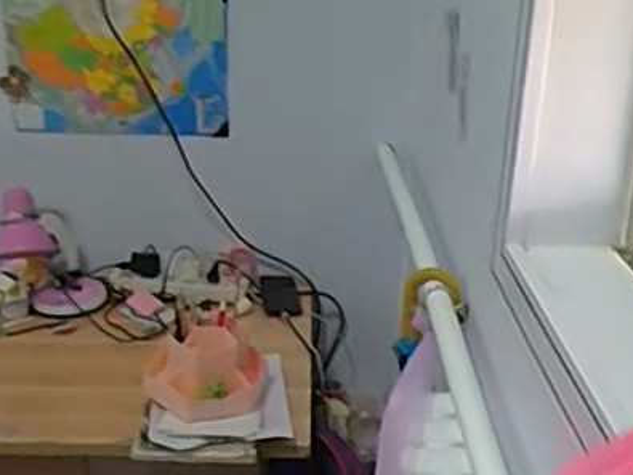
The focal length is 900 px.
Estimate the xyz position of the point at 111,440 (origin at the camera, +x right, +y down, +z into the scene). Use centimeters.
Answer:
(-31.0, 30.7, 136.0)

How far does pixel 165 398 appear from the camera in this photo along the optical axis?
4.617ft

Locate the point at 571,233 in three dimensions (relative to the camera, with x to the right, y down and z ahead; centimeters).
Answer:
(27.5, -0.4, 96.0)

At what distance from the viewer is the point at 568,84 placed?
0.94 metres

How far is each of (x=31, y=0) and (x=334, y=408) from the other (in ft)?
3.31

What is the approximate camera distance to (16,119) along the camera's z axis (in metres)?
1.79

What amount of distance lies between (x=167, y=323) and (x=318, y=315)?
12.40 inches

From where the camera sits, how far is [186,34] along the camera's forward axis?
171.6 cm

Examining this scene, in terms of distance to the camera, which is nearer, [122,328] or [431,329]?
[431,329]

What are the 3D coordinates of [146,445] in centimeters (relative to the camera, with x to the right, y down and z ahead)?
(-25.0, 30.6, 132.3)

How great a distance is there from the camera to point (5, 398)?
4.844 feet

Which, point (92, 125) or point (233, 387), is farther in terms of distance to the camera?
point (92, 125)

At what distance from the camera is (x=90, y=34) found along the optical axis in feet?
5.73

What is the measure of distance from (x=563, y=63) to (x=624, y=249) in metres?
0.21

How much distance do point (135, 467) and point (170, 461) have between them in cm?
7.0

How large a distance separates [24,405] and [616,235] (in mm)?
976

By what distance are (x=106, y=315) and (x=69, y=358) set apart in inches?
5.19

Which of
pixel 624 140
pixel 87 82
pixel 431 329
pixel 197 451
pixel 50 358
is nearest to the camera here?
pixel 624 140

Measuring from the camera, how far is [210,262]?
6.001ft

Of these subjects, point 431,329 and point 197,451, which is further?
point 197,451

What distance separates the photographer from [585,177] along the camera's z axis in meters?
0.95

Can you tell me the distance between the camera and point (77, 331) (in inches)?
66.70

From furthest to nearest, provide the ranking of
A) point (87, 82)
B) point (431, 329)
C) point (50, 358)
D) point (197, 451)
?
point (87, 82) → point (50, 358) → point (197, 451) → point (431, 329)
